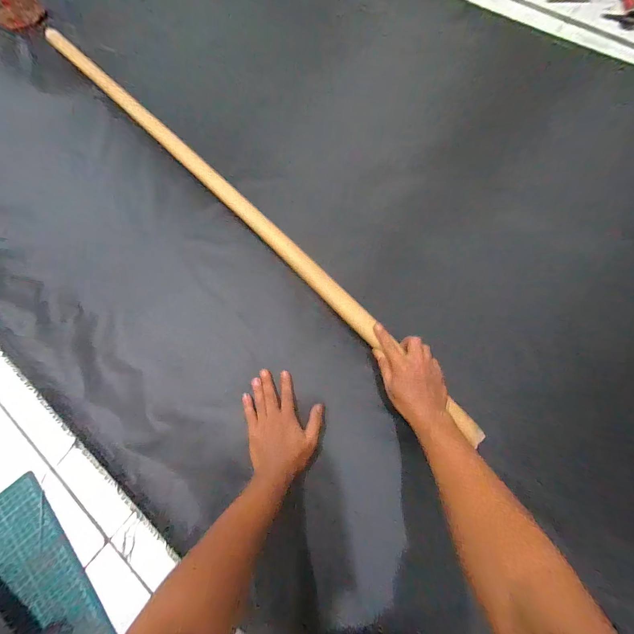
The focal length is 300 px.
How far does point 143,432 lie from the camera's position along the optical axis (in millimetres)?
502

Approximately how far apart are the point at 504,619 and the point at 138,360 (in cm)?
60.4

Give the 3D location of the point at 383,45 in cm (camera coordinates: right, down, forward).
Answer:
(24.2, -99.0, 107.7)

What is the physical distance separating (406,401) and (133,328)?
1.713 ft

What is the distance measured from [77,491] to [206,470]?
0.21 meters

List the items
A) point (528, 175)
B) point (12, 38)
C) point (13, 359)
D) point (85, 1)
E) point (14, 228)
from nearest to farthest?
point (13, 359), point (14, 228), point (528, 175), point (12, 38), point (85, 1)

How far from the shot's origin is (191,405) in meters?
0.54

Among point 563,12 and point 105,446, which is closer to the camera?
point 105,446

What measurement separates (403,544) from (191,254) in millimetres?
654

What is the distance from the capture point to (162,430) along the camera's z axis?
51.0 centimetres

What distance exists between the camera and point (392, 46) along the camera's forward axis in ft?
3.50

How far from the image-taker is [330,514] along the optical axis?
469mm

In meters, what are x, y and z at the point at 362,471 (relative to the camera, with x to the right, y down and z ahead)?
(0.075, 0.254, 0.487)

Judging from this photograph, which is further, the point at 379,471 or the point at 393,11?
the point at 393,11

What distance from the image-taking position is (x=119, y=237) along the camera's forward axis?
0.67m

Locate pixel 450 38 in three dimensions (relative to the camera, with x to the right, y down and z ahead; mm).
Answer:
(452, -942, 1001)

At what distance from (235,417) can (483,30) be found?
1387 millimetres

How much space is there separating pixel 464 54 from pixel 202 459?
54.89 inches

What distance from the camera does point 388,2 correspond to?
105.7cm

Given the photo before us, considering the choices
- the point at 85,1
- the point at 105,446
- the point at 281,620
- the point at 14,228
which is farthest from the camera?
the point at 85,1

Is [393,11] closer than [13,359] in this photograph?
No

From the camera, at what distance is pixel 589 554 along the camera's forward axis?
0.50m

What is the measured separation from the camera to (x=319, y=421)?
48.6 centimetres
